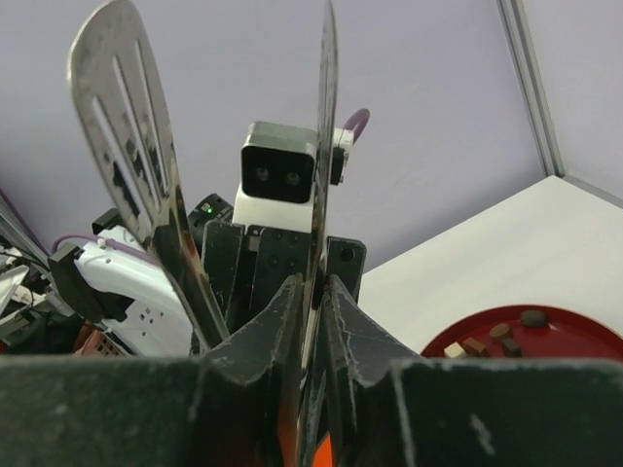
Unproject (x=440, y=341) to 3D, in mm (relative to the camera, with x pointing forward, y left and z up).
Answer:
(658, -203, -171)

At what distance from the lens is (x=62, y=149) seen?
0.776m

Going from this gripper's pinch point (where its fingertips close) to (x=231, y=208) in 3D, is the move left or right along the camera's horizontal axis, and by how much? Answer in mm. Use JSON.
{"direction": "left", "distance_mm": 63}

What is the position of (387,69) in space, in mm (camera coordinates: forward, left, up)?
(786, -144, 308)

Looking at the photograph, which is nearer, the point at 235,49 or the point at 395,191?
the point at 235,49

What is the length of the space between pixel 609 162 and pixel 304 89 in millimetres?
562

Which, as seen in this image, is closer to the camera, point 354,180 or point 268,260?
point 268,260

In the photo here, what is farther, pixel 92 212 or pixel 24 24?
pixel 92 212

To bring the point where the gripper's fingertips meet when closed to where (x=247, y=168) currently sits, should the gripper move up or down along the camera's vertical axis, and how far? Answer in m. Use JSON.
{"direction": "up", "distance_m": 0.054}

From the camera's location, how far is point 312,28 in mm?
739

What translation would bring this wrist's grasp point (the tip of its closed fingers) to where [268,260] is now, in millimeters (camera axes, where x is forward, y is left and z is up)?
(90, 25, 2)

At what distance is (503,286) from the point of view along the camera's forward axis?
2.325 ft

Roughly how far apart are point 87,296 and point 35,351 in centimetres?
58.3

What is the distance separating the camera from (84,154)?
78.5 cm

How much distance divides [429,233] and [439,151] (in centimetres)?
19.2

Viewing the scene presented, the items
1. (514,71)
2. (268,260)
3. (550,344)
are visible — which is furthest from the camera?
(514,71)

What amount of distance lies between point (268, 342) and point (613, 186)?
87.3 cm

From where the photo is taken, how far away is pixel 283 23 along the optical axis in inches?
28.73

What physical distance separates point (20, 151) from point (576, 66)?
0.983 m

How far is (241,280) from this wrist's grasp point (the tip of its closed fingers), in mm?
94

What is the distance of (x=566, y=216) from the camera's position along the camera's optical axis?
0.767 metres

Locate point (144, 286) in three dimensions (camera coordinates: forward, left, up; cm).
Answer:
(41.8, 16.5, -5.3)

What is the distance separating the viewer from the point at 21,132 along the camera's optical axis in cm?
75.5

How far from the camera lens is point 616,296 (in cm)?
59.2

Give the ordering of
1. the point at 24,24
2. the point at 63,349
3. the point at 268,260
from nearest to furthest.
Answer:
the point at 268,260 < the point at 24,24 < the point at 63,349

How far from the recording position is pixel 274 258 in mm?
240

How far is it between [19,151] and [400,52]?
72.2 centimetres
